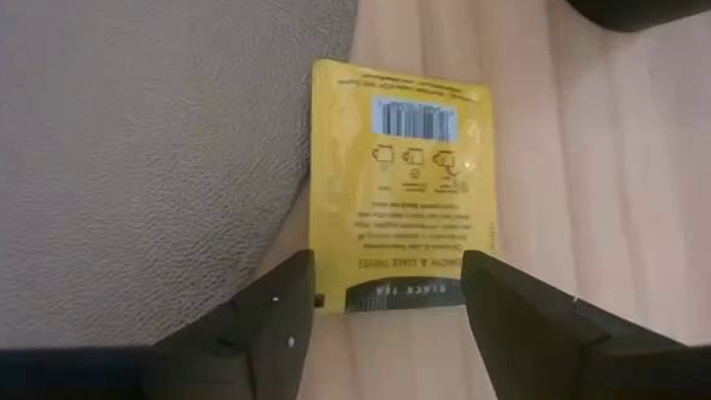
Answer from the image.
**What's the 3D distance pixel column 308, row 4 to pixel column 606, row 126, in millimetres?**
123 mm

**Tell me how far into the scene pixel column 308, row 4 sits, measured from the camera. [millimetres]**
122 mm

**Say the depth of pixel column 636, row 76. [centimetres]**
16.3 cm

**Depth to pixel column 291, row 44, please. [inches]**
4.7 in

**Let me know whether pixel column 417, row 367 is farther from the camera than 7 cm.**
Yes

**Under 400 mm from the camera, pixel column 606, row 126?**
Yes

